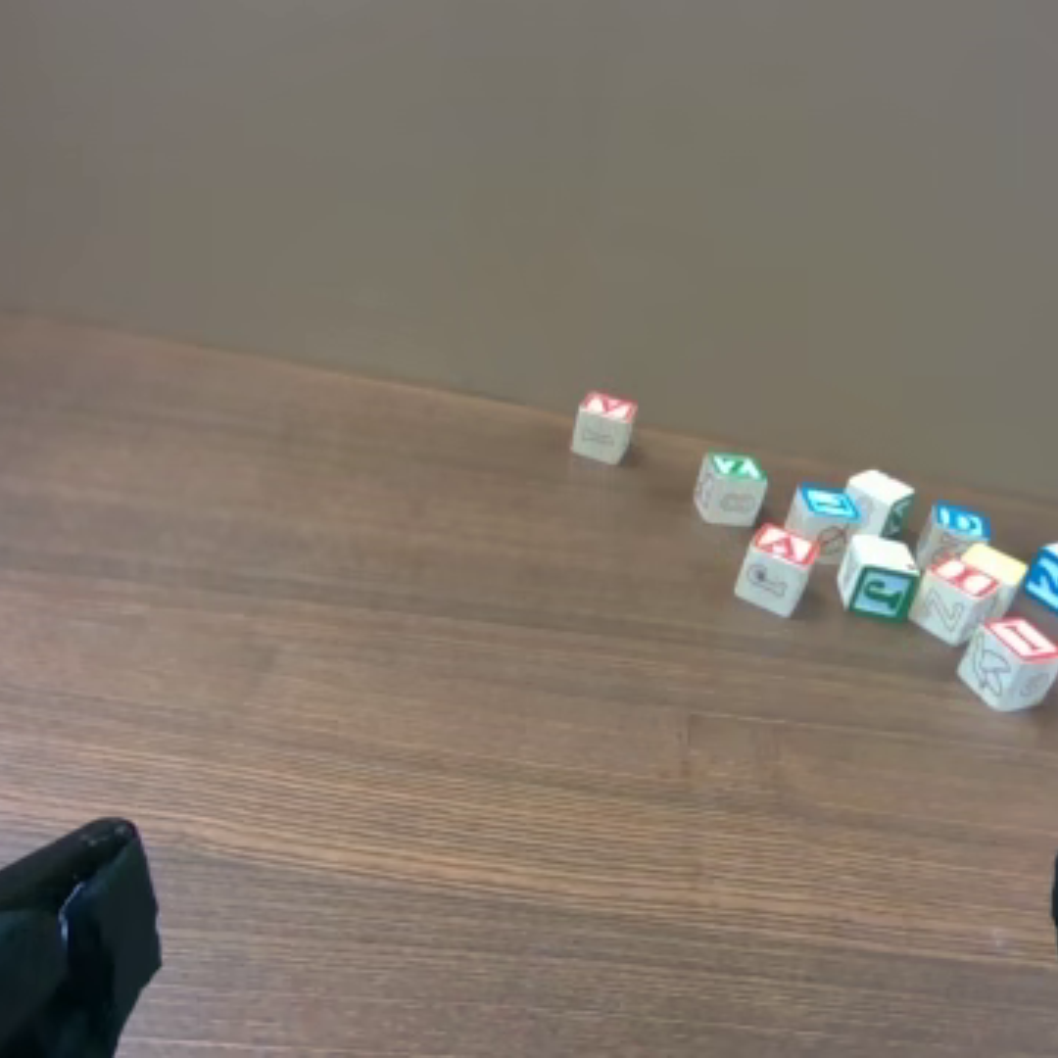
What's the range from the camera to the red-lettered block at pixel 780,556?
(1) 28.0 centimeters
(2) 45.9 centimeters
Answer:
2
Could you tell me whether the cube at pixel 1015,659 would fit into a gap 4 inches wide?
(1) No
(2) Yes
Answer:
2
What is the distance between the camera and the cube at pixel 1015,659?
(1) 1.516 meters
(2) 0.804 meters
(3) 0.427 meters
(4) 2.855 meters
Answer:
3
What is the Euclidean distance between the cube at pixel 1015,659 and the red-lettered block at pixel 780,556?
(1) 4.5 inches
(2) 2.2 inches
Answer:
1
